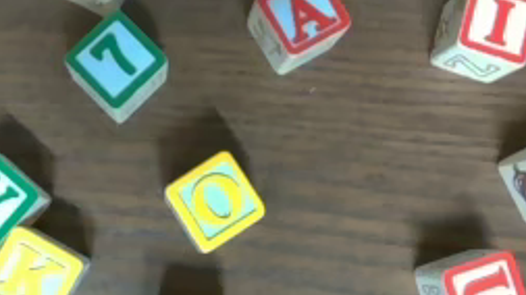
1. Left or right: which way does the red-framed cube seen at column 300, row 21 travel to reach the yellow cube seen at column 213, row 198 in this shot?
Left
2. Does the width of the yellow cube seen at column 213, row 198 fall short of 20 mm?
No
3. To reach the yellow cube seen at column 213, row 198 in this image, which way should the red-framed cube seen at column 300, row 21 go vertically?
Down
